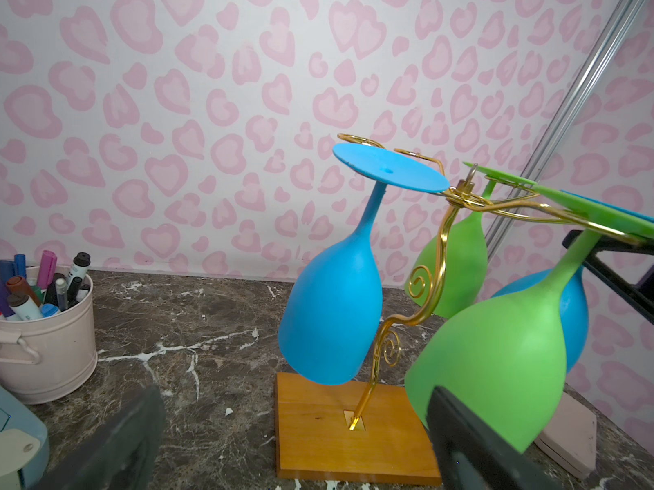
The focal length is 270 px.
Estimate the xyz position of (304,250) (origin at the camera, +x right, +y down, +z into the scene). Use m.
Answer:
(-0.061, 0.013, 0.677)

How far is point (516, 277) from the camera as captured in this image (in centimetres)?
85.9

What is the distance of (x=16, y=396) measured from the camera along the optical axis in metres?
0.260

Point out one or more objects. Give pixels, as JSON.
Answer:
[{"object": "wine glass rack", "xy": [327, 433]}]

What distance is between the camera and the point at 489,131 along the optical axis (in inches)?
29.04

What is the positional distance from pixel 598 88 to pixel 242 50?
840 mm

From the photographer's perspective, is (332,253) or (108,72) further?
(108,72)

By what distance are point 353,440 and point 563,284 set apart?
0.950 ft

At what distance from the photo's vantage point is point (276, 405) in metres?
0.363

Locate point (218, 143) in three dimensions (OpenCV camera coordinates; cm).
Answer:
(-20.9, -17.9, 49.8)

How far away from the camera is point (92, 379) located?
12.33 inches

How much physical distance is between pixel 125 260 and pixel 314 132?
46.0 cm

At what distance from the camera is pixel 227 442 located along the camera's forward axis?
315mm

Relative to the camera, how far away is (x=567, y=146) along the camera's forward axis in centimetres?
78.6

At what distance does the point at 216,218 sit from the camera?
21.84 inches

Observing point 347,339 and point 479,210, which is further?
point 479,210

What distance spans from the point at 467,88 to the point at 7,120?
866 mm

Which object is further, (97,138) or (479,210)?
(97,138)
